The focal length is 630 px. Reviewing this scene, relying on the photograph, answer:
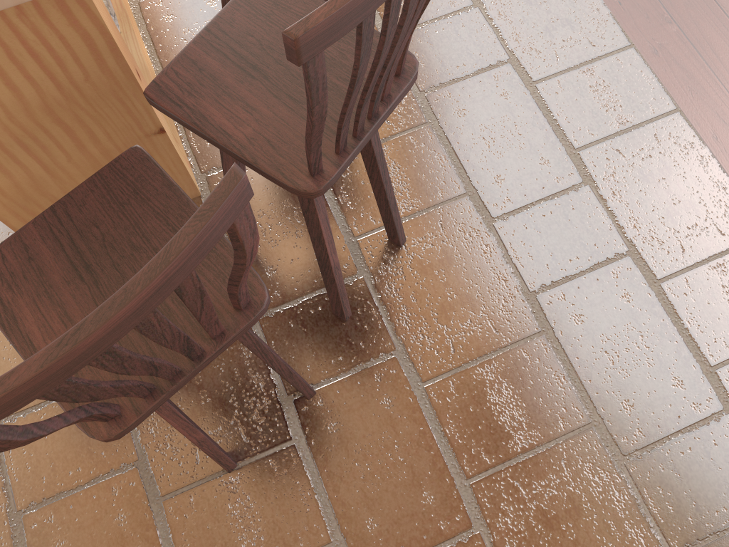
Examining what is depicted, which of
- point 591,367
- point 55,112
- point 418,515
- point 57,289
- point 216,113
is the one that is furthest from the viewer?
point 591,367

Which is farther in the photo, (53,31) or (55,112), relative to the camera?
(55,112)

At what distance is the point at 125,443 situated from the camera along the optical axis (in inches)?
72.7

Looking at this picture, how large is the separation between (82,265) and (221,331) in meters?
0.29

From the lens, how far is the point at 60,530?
177 cm

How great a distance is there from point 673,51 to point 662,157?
449 mm

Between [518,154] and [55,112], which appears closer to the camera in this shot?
[55,112]

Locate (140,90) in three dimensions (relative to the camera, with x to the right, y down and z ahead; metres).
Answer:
(-0.56, -0.46, 1.58)

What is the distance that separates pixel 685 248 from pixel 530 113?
682 mm

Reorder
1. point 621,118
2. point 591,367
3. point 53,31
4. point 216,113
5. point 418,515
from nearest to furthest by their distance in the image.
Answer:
point 216,113 < point 53,31 < point 418,515 < point 591,367 < point 621,118

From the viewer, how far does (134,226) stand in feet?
3.75

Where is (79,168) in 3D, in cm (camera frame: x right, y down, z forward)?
(-79, -29, 175)

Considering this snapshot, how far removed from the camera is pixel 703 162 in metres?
2.13

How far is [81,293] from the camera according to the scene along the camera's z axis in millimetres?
1101

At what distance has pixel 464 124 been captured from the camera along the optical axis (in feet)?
7.21

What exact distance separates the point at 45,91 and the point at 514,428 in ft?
4.97

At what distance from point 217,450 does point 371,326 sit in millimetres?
594

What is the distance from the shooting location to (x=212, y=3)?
2.40m

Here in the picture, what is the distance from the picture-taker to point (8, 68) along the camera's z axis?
136 centimetres

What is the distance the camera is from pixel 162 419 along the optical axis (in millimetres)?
1868

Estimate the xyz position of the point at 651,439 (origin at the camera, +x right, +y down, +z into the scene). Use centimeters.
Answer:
(83, 48, 183)

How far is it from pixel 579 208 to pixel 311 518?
128 cm

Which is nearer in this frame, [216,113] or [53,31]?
[216,113]
